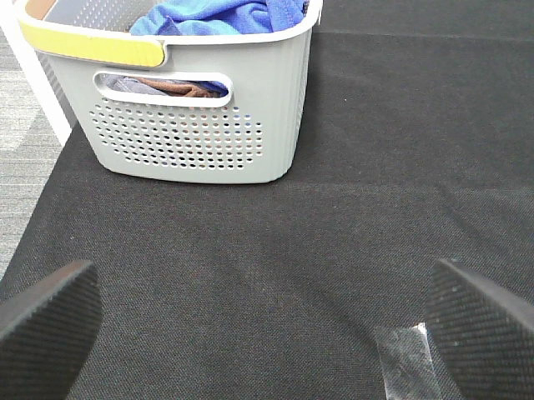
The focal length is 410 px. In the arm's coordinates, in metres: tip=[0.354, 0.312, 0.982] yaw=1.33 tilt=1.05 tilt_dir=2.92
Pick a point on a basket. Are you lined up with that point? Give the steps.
Basket: at (201, 134)
Going straight down, the gripper lands: below the image
Gap right in the image: about -0.063 m
Gap up in the image: about 0.241 m
Image right, in the arm's axes = (cos(yaw), sin(yaw)) = (cos(1.33), sin(1.33)) = (0.238, 0.971)
Image up, in the arm's axes = (-sin(yaw), cos(yaw)) = (-0.971, 0.238)
Move = gap right * image right + gap up * image up = -0.063 * (0.238, 0.971) + 0.241 * (-0.971, 0.238) = (-0.249, -0.004) m
New position = tip + move = (0.354, 0.312) + (-0.249, -0.004) = (0.105, 0.308) m
Distance to move = sqrt((-0.249)^2 + (-0.004)^2) = 0.249 m
Lined up (within 0.02 m)? 0.249 >= 0.02, so no
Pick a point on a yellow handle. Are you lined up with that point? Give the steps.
Yellow handle: at (93, 46)
Going straight down, the gripper lands: below the image
Gap right in the image: about -0.137 m
Gap up in the image: about 0.241 m
Image right, in the arm's axes = (cos(yaw), sin(yaw)) = (cos(1.33), sin(1.33)) = (0.238, 0.971)
Image up, in the arm's axes = (-sin(yaw), cos(yaw)) = (-0.971, 0.238)
Move = gap right * image right + gap up * image up = -0.137 * (0.238, 0.971) + 0.241 * (-0.971, 0.238) = (-0.267, -0.076) m
New position = tip + move = (0.354, 0.312) + (-0.267, -0.076) = (0.087, 0.236) m
Distance to move = sqrt((-0.267)^2 + (-0.076)^2) = 0.278 m
Lined up (within 0.02 m)? 0.278 >= 0.02, so no
